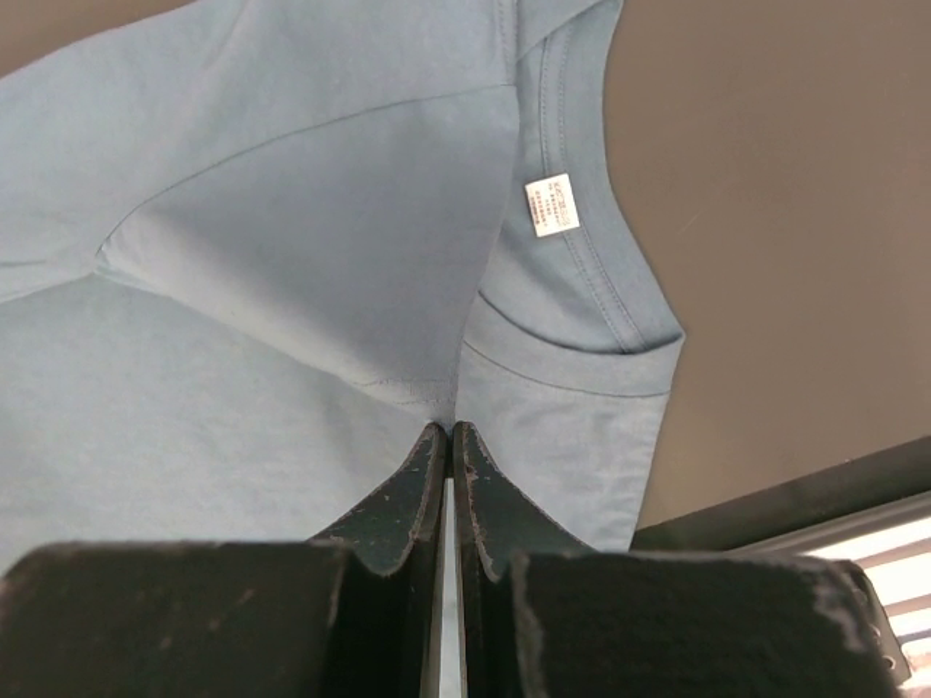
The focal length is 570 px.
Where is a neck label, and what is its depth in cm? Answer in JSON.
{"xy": [552, 204], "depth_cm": 26.4}
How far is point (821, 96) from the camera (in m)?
0.239
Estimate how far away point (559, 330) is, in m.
0.284
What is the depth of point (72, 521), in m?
0.377
